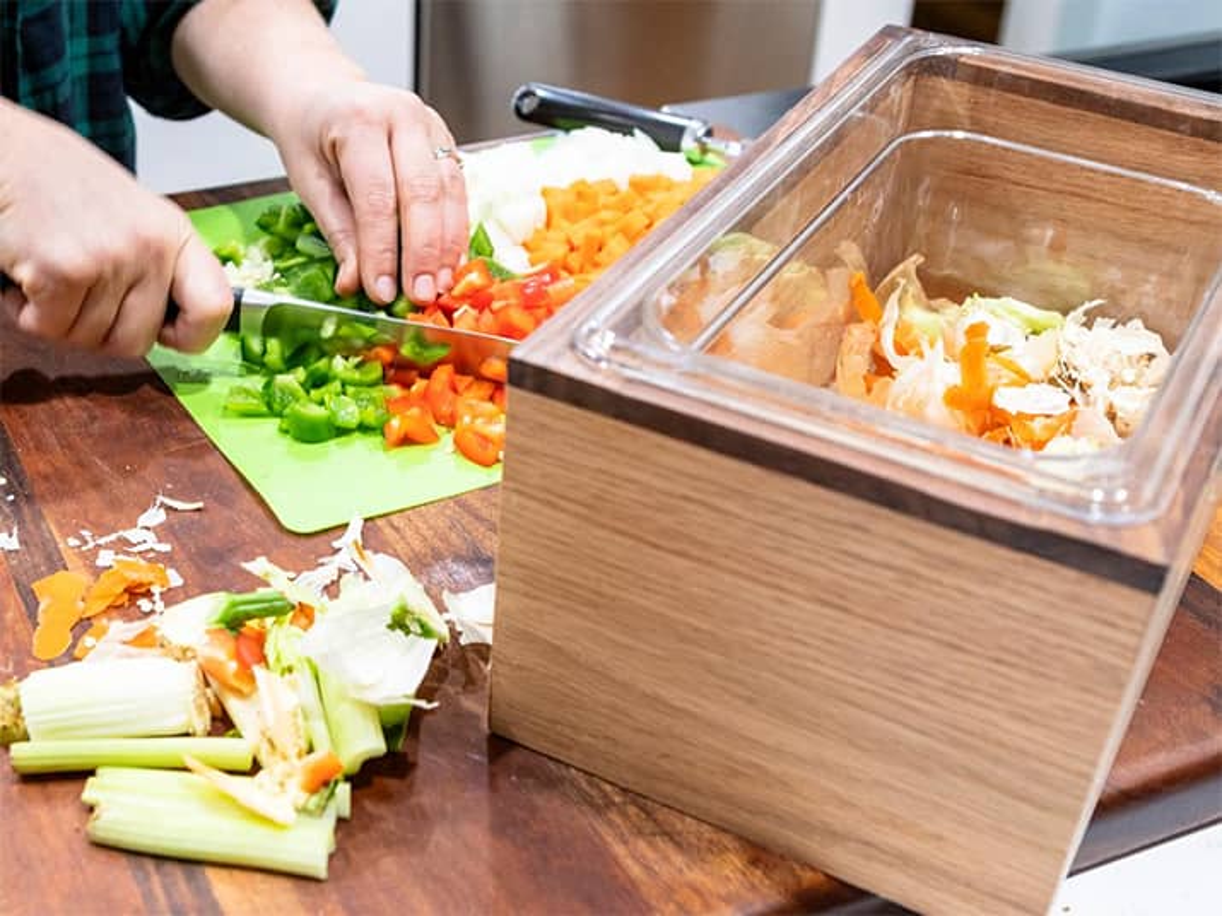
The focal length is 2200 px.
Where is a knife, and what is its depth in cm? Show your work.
Location: (358, 328)
Edge pixels: (170, 301), (508, 352)
Apparent size = √((508 − 170)² + (352 − 301)²) = 342 px
True size ≈ 21.4 cm
Depth = focal length × true size / apparent size = 2200 × 21.4 / 342 = 137.7 cm
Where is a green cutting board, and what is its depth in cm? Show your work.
Location: (303, 463)
Edge pixels: (190, 214), (392, 511)
Apparent size = √((392 − 190)² + (511 − 214)²) = 359 px
True size ≈ 21.3 cm
Depth = focal length × true size / apparent size = 2200 × 21.3 / 359 = 130.5 cm
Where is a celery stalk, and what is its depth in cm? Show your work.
Location: (211, 834)
Edge pixels: (91, 817), (329, 851)
Apparent size = √((329 − 91)² + (851 − 817)²) = 240 px
True size ≈ 11.4 cm
Depth = focal length × true size / apparent size = 2200 × 11.4 / 240 = 104.5 cm
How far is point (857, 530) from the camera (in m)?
0.975
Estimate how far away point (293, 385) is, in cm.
134.7
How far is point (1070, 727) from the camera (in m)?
0.976
